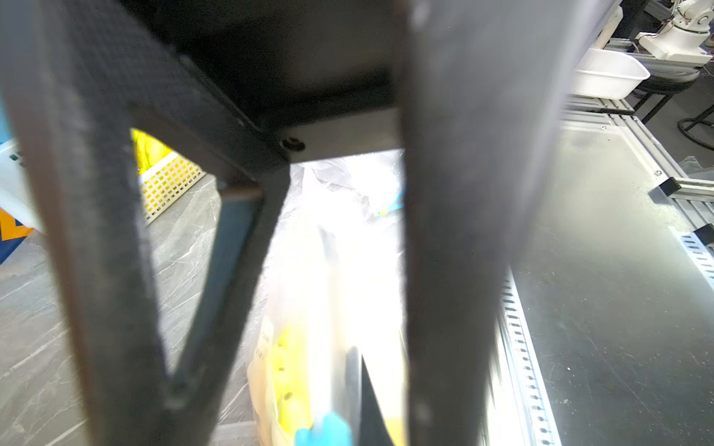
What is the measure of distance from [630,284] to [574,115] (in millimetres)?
476

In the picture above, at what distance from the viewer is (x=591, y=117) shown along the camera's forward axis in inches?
26.72

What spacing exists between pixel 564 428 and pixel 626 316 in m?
0.21

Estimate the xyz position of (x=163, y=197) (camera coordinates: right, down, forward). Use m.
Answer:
(-0.332, -0.036, 0.447)

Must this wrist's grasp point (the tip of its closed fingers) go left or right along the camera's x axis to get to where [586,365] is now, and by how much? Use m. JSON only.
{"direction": "right", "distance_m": 0.334}

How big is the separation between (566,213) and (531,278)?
180 mm

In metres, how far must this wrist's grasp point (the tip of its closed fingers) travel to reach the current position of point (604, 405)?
0.44

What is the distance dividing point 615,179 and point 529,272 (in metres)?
0.35

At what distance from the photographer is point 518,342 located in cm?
36.6

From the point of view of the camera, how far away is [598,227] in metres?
0.48

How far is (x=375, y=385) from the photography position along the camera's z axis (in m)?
0.33

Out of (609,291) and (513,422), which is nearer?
(513,422)

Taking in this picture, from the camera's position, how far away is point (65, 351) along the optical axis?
348 mm

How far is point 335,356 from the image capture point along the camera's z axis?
0.08 metres

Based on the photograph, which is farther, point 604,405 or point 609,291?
point 609,291

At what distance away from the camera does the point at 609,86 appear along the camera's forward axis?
0.69 metres

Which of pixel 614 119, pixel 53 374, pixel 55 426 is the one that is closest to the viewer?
pixel 55 426

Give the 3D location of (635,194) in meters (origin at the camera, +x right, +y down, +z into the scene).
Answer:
(0.606, -0.048, 0.529)

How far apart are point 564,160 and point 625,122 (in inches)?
10.87

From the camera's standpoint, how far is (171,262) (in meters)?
0.42

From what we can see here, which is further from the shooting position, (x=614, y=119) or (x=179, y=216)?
(x=614, y=119)

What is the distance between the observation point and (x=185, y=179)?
0.47 metres

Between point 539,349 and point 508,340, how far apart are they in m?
0.04

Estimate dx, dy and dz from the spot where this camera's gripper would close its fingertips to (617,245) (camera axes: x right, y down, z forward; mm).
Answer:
(494, -5, 364)

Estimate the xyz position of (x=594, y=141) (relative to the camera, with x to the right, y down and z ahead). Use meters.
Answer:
(0.613, -0.181, 0.623)

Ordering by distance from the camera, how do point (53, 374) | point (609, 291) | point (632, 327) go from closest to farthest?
1. point (53, 374)
2. point (632, 327)
3. point (609, 291)

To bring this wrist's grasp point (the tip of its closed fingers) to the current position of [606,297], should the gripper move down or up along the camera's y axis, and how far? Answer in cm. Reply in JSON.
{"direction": "down", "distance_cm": 6.9}
